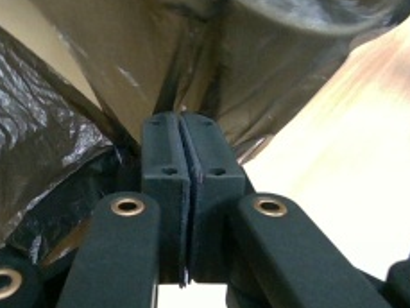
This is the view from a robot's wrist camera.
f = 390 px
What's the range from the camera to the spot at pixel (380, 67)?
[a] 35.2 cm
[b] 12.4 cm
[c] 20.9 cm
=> [a]
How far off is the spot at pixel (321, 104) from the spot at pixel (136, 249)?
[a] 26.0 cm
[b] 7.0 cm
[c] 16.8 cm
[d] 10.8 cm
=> [a]
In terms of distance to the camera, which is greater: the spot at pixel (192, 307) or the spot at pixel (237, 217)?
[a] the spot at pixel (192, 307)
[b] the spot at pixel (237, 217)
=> [a]
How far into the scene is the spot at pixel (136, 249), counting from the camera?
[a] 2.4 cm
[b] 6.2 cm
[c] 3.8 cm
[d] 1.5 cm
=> [b]
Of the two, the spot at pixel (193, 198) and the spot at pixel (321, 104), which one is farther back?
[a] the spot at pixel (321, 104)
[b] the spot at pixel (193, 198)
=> [a]
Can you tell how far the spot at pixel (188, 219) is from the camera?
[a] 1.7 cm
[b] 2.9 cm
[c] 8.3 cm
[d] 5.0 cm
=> [c]
